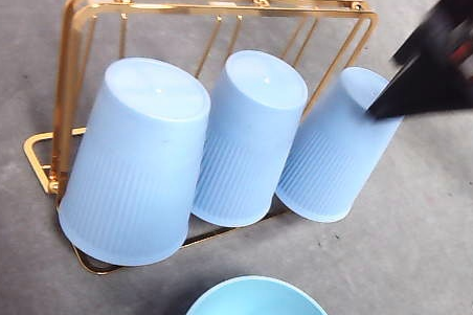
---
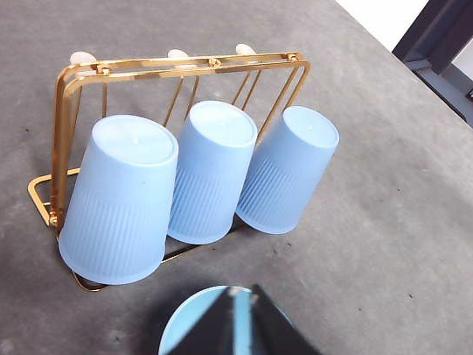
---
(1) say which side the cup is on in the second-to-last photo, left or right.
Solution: Left
